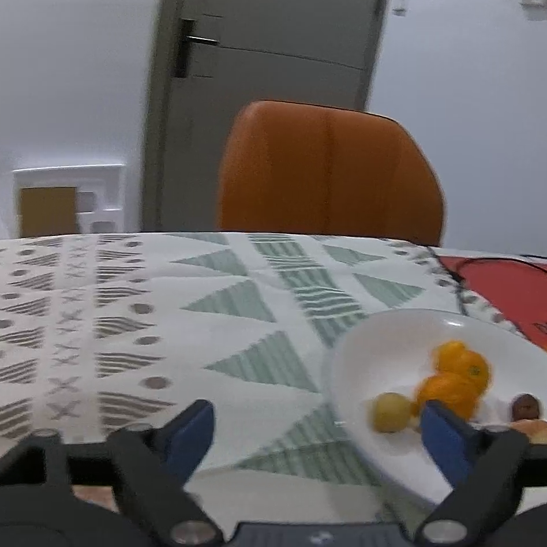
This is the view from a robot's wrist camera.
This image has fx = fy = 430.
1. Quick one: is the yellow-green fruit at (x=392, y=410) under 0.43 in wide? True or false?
false
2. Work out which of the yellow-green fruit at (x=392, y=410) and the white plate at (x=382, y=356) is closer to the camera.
Should be the yellow-green fruit.
